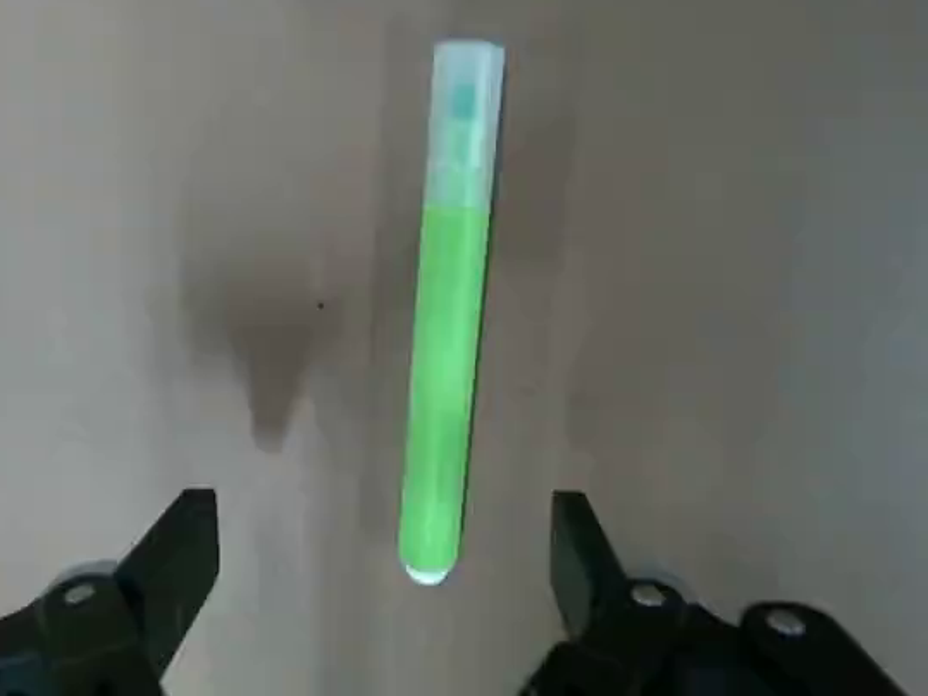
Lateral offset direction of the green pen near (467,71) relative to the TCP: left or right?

right

